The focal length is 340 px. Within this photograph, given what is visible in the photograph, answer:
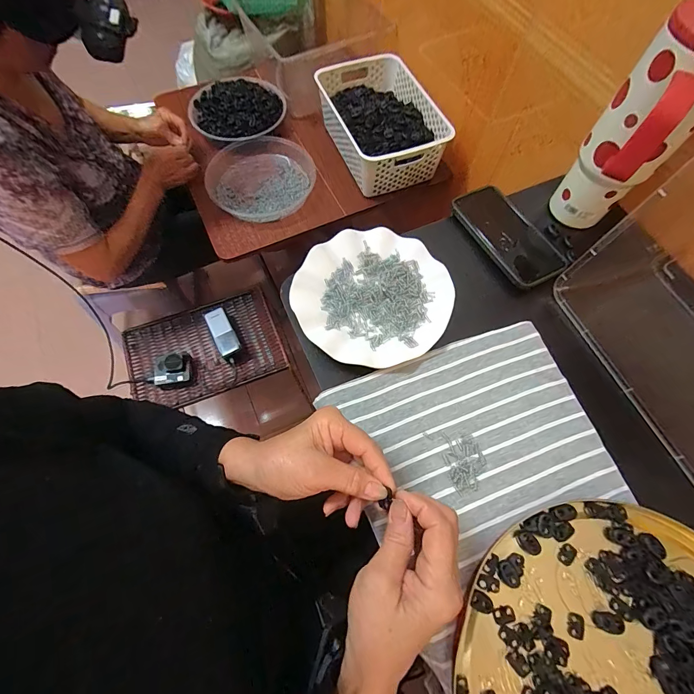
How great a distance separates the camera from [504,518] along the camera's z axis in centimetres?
33.5

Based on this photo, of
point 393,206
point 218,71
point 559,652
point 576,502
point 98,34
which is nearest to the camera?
point 559,652

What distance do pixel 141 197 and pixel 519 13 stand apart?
0.762 meters

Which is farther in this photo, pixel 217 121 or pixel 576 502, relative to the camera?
pixel 217 121

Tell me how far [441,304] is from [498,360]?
0.300 ft

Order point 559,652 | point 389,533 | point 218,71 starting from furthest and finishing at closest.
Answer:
point 218,71 > point 559,652 > point 389,533

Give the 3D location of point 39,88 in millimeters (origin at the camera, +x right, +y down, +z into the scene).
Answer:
(-550, -462, 613)

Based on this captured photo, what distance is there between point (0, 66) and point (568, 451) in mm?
935

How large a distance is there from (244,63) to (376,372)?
1304mm

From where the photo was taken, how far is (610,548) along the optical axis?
322 mm

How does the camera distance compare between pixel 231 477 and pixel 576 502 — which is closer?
pixel 231 477

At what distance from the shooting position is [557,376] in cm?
38.7

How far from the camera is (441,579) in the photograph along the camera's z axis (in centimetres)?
22.4

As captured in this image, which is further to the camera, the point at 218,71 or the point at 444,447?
the point at 218,71

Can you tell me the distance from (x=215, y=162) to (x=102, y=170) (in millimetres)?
227

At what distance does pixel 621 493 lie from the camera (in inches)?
13.53

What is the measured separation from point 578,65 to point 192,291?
4.169 ft

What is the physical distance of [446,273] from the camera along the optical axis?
0.415 m

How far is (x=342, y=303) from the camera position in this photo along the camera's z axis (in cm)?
41.5

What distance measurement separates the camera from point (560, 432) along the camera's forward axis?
36.7cm

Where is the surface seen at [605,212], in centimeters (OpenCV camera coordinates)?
(33.7, -17.6, 44.9)

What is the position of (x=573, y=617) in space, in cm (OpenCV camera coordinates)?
(19.9, 23.7, 30.1)

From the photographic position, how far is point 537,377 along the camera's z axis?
390mm
